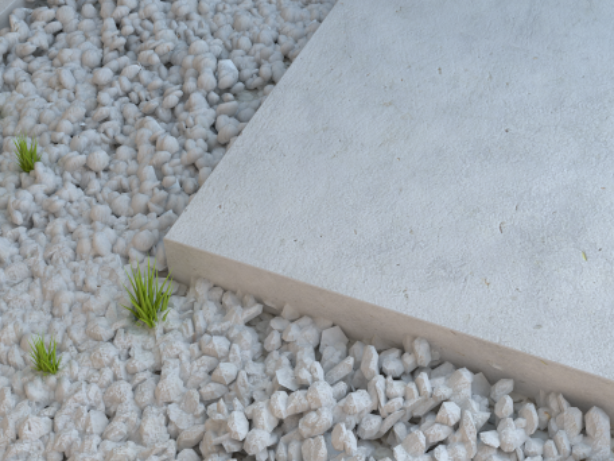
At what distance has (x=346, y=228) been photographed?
213cm

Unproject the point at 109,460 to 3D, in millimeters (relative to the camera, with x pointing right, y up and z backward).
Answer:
(-309, -362, -1889)

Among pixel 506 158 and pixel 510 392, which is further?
pixel 506 158

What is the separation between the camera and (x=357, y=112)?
7.71 feet

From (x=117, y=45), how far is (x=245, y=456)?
3.52 feet

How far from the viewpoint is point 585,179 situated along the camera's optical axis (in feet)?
7.22

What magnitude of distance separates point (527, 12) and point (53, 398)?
1299mm

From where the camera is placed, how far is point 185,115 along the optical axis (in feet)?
8.06

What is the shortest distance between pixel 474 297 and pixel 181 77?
3.02 feet

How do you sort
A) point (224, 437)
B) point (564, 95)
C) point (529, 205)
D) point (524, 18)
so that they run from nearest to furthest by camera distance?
1. point (224, 437)
2. point (529, 205)
3. point (564, 95)
4. point (524, 18)

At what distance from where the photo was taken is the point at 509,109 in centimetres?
234

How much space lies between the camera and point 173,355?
80.4 inches

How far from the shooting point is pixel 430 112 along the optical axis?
2.34 m

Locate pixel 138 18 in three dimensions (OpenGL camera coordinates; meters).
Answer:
(-0.38, 0.47, -2.69)

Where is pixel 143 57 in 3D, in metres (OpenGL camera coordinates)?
(-0.35, 0.37, -2.58)

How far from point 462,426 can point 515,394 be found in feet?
0.55

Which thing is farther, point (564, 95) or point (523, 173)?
point (564, 95)

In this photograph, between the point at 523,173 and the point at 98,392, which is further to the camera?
the point at 523,173

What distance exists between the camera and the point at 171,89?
250cm

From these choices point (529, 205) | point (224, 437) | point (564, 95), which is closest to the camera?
point (224, 437)

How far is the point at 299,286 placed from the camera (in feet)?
6.74

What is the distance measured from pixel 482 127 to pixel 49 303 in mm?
882

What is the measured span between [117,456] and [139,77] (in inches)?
37.6
